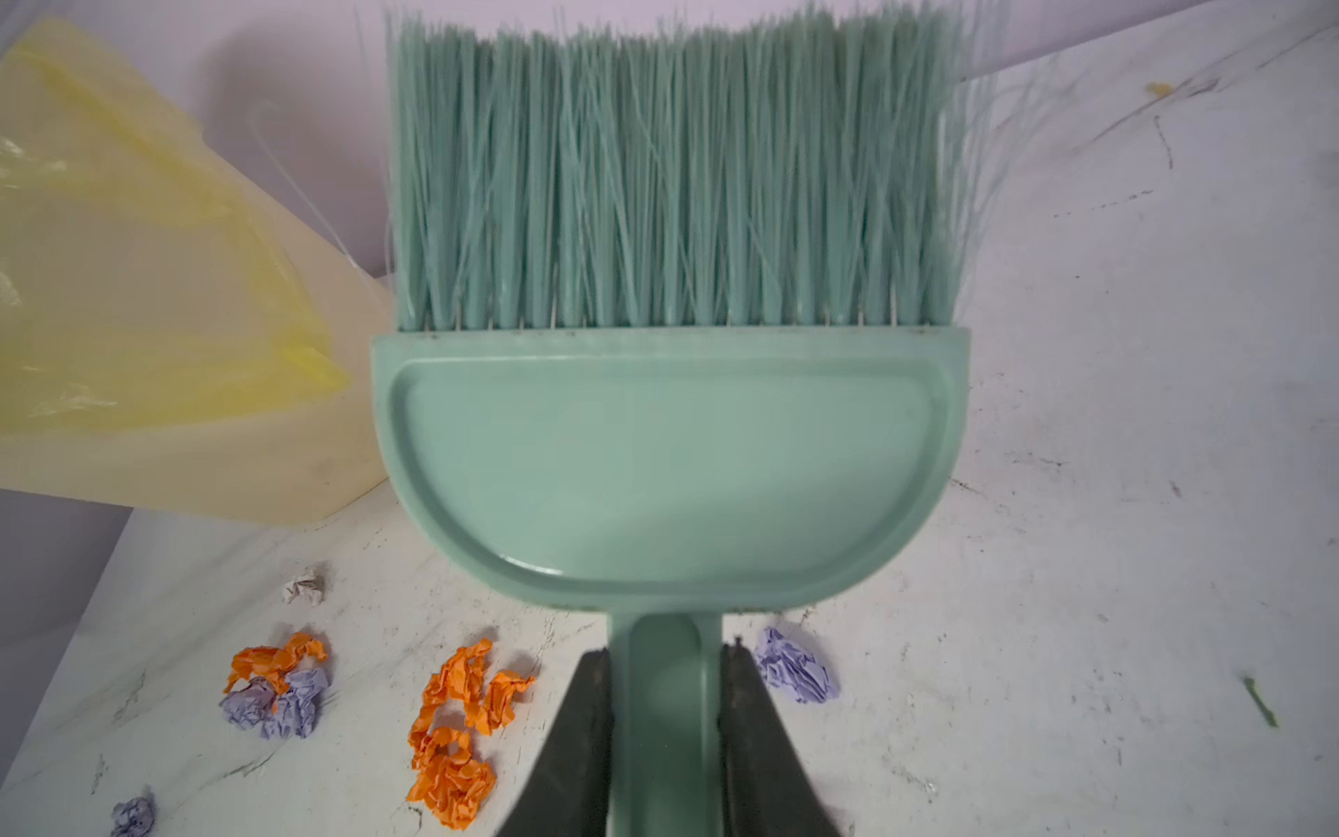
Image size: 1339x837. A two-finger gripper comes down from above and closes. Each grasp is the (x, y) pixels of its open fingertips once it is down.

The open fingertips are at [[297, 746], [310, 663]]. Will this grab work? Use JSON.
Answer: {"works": true}

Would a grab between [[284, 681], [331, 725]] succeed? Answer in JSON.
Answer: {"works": false, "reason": "blocked"}

